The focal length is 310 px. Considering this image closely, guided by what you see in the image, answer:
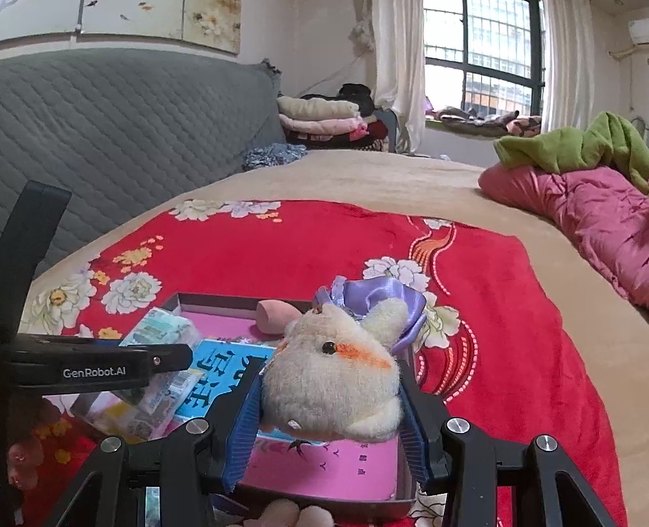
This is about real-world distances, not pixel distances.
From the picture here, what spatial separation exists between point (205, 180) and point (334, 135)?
3.171 feet

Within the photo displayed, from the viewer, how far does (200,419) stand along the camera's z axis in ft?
0.24

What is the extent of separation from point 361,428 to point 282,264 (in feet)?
1.34

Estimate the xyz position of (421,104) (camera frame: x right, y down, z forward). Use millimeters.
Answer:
(806, -1359, 2246)

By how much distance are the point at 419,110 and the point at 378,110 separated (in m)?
0.35

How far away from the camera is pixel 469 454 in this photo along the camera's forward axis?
5.7 cm

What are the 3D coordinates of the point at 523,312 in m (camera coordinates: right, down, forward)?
(0.278, 0.063, 0.357)

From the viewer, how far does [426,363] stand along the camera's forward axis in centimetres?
29.3

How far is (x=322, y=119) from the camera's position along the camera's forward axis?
174.3 cm

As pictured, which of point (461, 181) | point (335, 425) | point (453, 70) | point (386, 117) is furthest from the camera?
point (453, 70)

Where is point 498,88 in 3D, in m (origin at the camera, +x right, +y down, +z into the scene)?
(1.950, -2.051, 2.668)

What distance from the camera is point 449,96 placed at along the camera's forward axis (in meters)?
2.89

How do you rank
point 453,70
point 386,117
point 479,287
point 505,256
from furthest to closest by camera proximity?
point 453,70, point 386,117, point 505,256, point 479,287

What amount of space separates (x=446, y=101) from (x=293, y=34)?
1.81 metres

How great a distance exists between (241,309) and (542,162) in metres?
0.94

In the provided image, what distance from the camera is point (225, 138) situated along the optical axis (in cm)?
120.5

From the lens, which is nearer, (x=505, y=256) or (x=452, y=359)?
(x=452, y=359)

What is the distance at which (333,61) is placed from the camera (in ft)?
7.67

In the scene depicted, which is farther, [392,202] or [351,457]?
[392,202]

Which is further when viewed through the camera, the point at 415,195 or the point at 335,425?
the point at 415,195

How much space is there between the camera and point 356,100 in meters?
2.28

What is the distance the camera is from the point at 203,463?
0.06 m

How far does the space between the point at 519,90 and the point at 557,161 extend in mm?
2917
